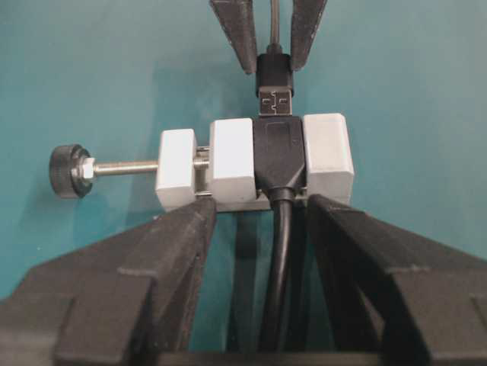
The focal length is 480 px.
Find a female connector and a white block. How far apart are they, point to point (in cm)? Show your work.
Female connector: at (278, 152), depth: about 14.3 cm
White block: at (233, 160), depth: about 13.7 cm
Difference in the image plane: about 1.3 cm
Depth difference = 14.3 - 13.7 = 0.6 cm
Distance = sqrt(difference in the image plane^2 + depth difference^2) = sqrt(1.3^2 + 0.6^2) = 1.4 cm
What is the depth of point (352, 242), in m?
0.101
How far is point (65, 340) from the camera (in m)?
0.063
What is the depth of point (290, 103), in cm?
16.2
